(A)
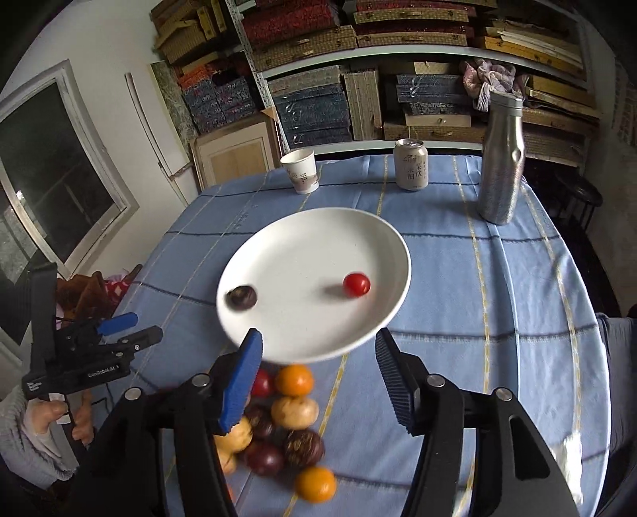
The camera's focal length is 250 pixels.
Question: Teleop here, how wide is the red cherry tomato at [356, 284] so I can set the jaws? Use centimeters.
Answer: 3.2 centimetres

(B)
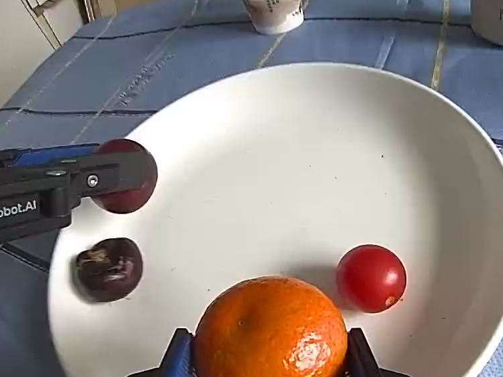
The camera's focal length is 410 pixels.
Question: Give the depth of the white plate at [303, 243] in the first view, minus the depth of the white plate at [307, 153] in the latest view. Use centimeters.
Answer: 12.7 centimetres

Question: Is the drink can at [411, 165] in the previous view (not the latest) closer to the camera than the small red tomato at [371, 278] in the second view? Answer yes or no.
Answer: no

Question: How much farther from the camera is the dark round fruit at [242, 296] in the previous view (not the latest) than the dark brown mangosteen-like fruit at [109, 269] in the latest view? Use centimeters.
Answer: 9.4 centimetres

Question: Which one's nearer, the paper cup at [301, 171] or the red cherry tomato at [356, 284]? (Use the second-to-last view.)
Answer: the red cherry tomato

